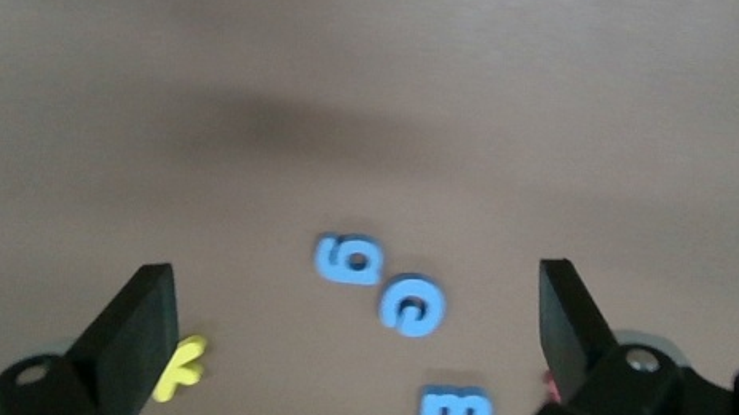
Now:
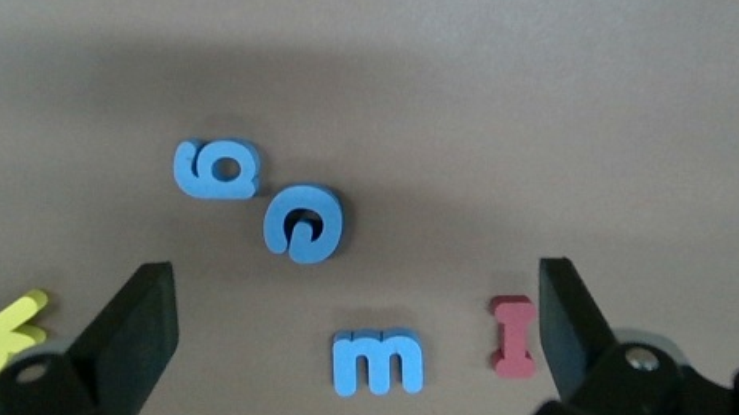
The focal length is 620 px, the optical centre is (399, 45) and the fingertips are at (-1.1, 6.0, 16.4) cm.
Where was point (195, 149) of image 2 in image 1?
[334, 244]
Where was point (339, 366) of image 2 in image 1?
[425, 413]
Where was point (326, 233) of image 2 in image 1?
[429, 315]
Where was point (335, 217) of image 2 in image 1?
[437, 303]
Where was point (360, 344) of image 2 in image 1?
[445, 399]
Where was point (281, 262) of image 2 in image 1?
[393, 334]
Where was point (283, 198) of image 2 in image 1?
[398, 287]
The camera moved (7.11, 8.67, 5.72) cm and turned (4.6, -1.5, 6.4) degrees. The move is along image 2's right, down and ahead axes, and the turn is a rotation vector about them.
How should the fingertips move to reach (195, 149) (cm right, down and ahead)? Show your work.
Same point in image 1: (334, 244)
Lens distortion: small
With the camera's turn undone = (334, 244) rotated by (-4.6, 1.5, -6.4) degrees = (375, 305)
Disparity in x = 375 − 195 = 180 px
Pixels from centre = 375 − 399 = -24 px
Depth = (focal length × move right − pixels from centre × move ahead) / disparity = (620 × 7.11 − (-24) × 5.72) / 180 = (4408.2 − (-137.28)) / 180 = 4545.48 / 180 = 25.3 cm
Right of the camera = (x − centre x) × depth / focal length = (195 − 399) × 25.3 / 620 = -8.3 cm
Down from the camera = (y − centre y) × depth / focal length = (149 − 45) × 25.3 / 620 = 4.2 cm
From the fingertips = (right, down, depth) − fingertips = (-8.3, 4.2, 25.3) − (-1.1, 6.0, 16.4) = (-7.2, -1.8, 8.9) cm
If I closed now, would that point be between the fingertips? no
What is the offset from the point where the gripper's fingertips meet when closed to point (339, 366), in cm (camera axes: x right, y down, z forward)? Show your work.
Same point in image 1: (425, 413)
Lens distortion: small
With the camera's turn undone = (425, 413) rotated by (-4.6, 1.5, -6.4) degrees = (489, 478)
Disparity in x = 489 − 339 = 150 px
Pixels from centre = 489 − 399 = 90 px
Depth = (focal length × move right − pixels from centre × move ahead) / disparity = (620 × 7.11 − 90 × 5.72) / 150 = (4408.2 − 514.8) / 150 = 3893.4 / 150 = 26.0 cm
Right of the camera ≈ -2.6 cm
Down from the camera ≈ 13.6 cm
From the fingertips = (right, down, depth) − fingertips = (-2.6, 13.6, 26.0) − (-1.1, 6.0, 16.4) = (-1.5, 7.6, 9.6) cm
If I closed now, would that point be between the fingertips? no
